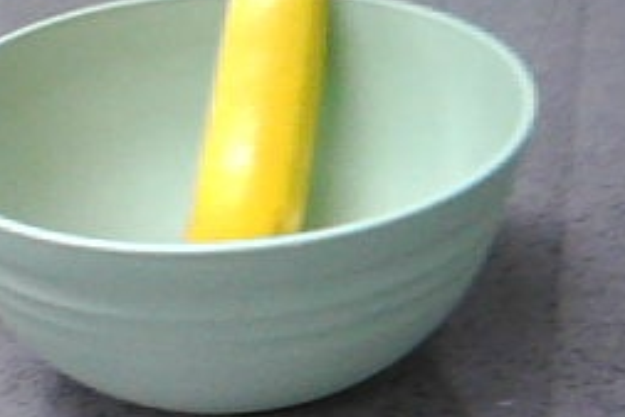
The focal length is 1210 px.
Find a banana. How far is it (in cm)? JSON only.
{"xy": [253, 173], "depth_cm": 41.7}
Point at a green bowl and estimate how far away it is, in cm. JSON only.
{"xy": [62, 134], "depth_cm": 45.4}
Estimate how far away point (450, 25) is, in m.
0.438
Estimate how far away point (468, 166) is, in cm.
42.8
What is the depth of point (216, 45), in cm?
48.0
